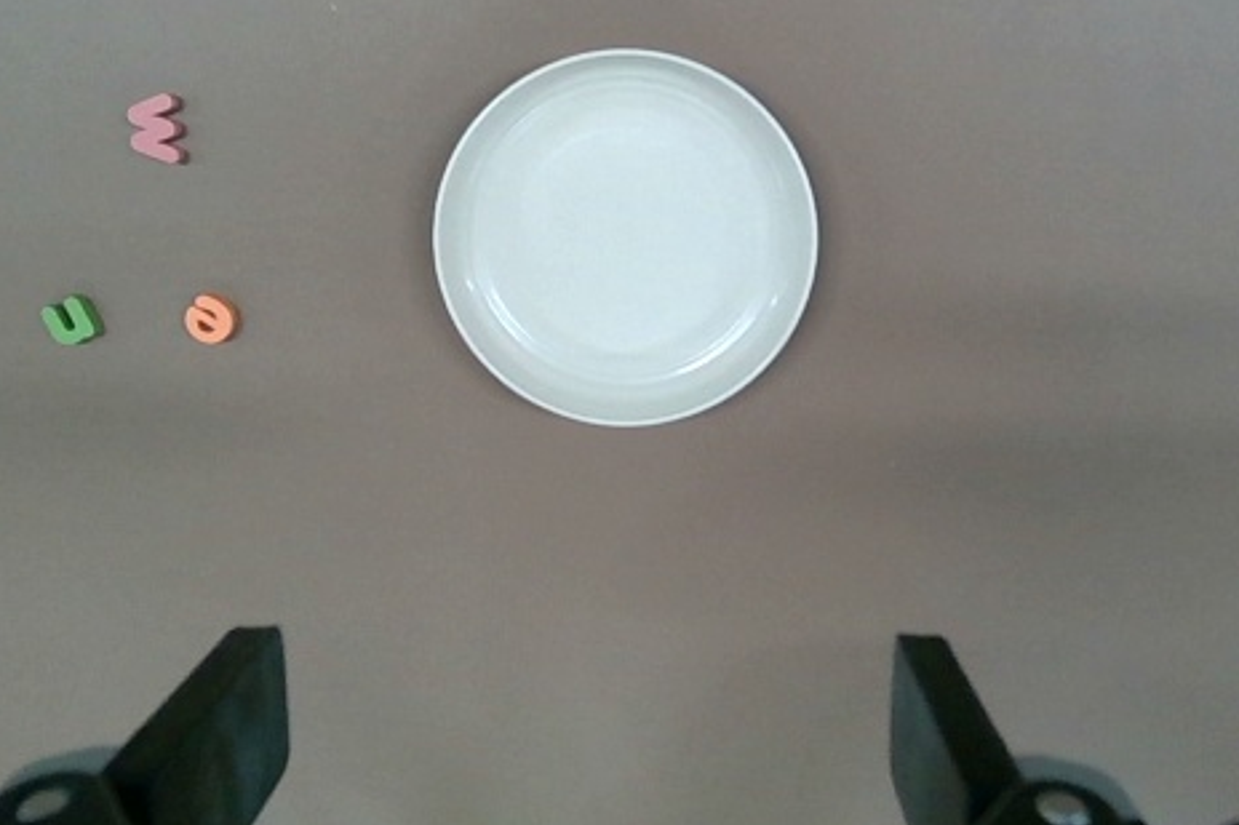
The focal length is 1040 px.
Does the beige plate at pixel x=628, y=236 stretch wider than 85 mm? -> Yes.
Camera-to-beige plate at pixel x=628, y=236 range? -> About 555 mm.
